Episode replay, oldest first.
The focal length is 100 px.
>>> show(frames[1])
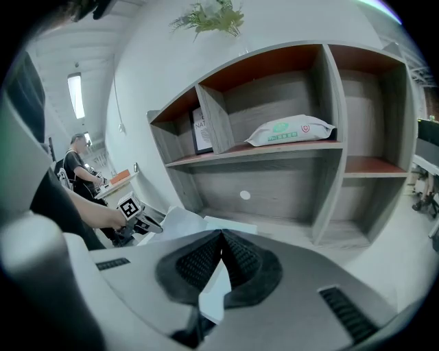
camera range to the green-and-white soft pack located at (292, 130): 7.4 inches
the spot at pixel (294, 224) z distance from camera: 14.4 inches
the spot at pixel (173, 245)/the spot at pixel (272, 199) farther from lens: The spot at pixel (272, 199)
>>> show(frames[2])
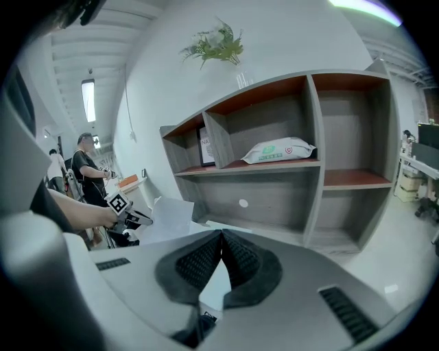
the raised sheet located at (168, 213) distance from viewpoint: 16.8 inches
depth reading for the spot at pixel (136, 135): 39.9 inches
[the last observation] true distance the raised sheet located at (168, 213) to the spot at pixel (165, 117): 24.8 inches
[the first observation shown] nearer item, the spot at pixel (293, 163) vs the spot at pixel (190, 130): The spot at pixel (293, 163)
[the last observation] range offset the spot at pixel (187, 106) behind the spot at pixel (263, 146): 8.1 inches
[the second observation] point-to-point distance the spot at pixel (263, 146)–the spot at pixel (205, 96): 14.8 inches
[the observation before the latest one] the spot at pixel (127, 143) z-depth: 39.9 inches
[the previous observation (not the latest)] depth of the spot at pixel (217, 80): 8.8 inches
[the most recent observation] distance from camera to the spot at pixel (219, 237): 3.7 inches
